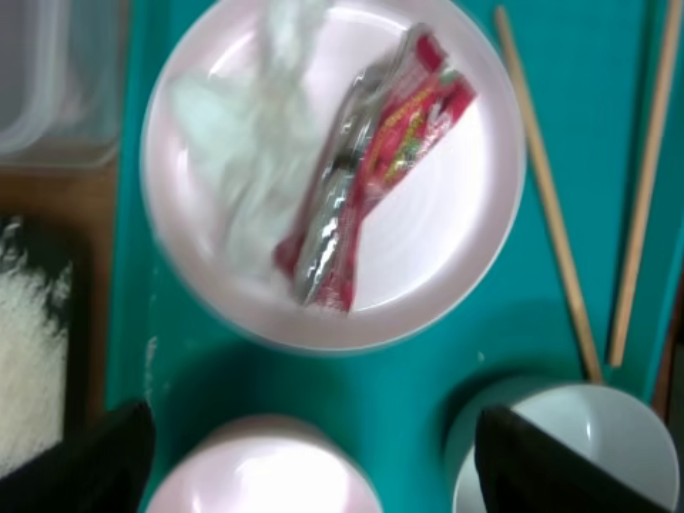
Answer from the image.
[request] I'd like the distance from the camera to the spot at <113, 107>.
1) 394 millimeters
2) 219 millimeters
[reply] 2) 219 millimeters
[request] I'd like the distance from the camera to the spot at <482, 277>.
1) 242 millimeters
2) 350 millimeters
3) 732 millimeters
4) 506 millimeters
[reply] 1) 242 millimeters
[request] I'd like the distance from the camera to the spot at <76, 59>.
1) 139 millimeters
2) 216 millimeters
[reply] 2) 216 millimeters
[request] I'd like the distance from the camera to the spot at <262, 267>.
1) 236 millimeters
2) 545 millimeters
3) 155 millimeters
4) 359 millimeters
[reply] 1) 236 millimeters
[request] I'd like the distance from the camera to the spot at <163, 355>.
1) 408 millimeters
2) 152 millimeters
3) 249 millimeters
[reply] 3) 249 millimeters
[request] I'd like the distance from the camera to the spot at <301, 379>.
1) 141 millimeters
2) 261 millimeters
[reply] 2) 261 millimeters
